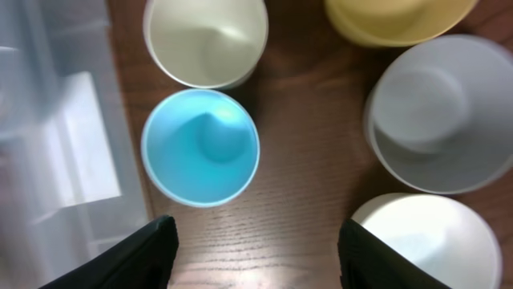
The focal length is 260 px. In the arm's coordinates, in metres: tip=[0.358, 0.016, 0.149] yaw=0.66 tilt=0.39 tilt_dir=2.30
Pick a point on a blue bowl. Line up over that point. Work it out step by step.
Blue bowl: pixel (200, 143)
Where the gripper would land: (259, 172)
Error right in the image ~ -0.056 m
Error up in the image ~ 0.029 m
Image right, in the arm's axes = (cos(yaw), sin(yaw)) = (cos(0.66), sin(0.66)) = (0.790, 0.613)
Image up, in the arm's axes = (-sin(yaw), cos(yaw)) = (-0.613, 0.790)
Move = error right * image right + error up * image up = -0.056 * (0.790, 0.613) + 0.029 * (-0.613, 0.790) = (-0.062, -0.011) m
Goal = tip + move = (0.358, 0.016) + (-0.062, -0.011) = (0.296, 0.005) m
Length of the move = sqrt((-0.062)**2 + (-0.011)**2) = 0.063 m
Lined up already (within 0.02 m)? 0.063 >= 0.02, so no
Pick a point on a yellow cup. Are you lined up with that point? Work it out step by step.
Yellow cup: pixel (405, 22)
Where the gripper would land: (259, 172)
Error right in the image ~ 0.130 m
Error up in the image ~ 0.138 m
Image right, in the arm's axes = (cos(yaw), sin(yaw)) = (cos(0.66), sin(0.66)) = (0.790, 0.613)
Image up, in the arm's axes = (-sin(yaw), cos(yaw)) = (-0.613, 0.790)
Move = error right * image right + error up * image up = 0.130 * (0.790, 0.613) + 0.138 * (-0.613, 0.790) = (0.018, 0.189) m
Goal = tip + move = (0.358, 0.016) + (0.018, 0.189) = (0.376, 0.205) m
Length of the move = sqrt(0.018**2 + 0.189**2) = 0.190 m
Lined up (within 0.02 m)? 0.190 >= 0.02, so no
